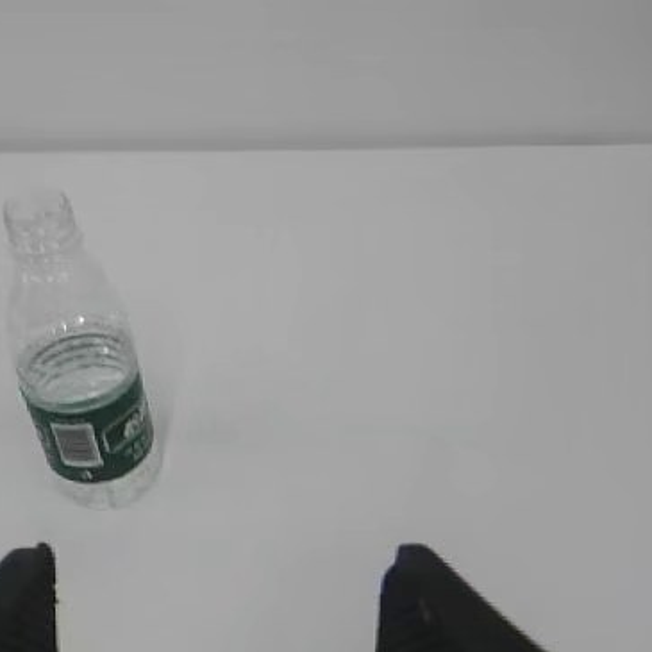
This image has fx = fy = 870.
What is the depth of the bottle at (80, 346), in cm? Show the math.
Actual size ~ 5.5 cm
Edges: (15, 363), (131, 334)
Size in the image = sqrt((131 - 15)**2 + (363 - 334)**2) = 120 px
Distance from the camera = focal length * actual size / size in the image = 870 * 5.5 / 120 = 39.9 cm
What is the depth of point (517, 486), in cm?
45.1
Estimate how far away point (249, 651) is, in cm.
40.0
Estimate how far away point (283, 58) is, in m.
0.668
